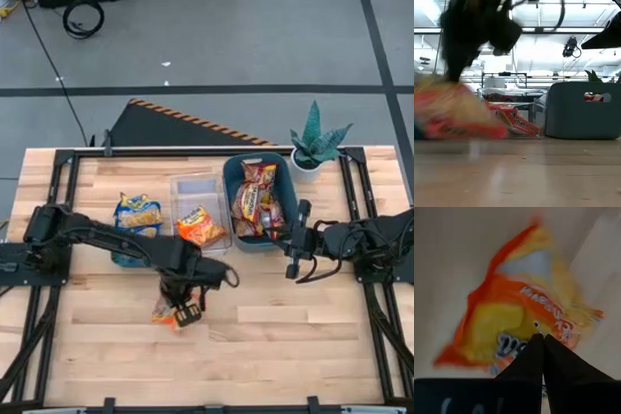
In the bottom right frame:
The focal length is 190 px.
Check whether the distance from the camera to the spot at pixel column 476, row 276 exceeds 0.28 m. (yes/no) no
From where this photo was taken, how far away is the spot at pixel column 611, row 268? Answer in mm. I'd say 180 mm.
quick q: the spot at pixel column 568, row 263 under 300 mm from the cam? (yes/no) yes
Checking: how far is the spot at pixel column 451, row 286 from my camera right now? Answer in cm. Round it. Approximately 16 cm.
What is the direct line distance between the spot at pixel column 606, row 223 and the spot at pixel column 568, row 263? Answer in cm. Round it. About 5 cm, straight-line.
